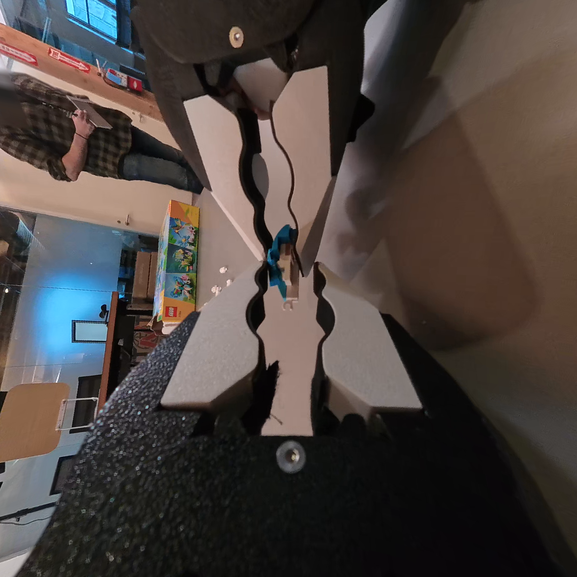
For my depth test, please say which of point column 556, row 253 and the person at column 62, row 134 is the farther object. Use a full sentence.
Measured from the camera, the farther of point column 556, row 253 and the person at column 62, row 134 is the person at column 62, row 134.
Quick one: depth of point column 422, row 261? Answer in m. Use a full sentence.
From the viewpoint of this photo, point column 422, row 261 is 0.119 m away.
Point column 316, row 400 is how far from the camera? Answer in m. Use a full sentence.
Point column 316, row 400 has a depth from the camera of 0.169 m.
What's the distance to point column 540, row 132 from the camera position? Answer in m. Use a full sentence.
The camera is separated from point column 540, row 132 by 0.088 m.
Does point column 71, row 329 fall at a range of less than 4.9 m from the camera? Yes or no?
Yes.
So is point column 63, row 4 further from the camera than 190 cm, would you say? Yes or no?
Yes.
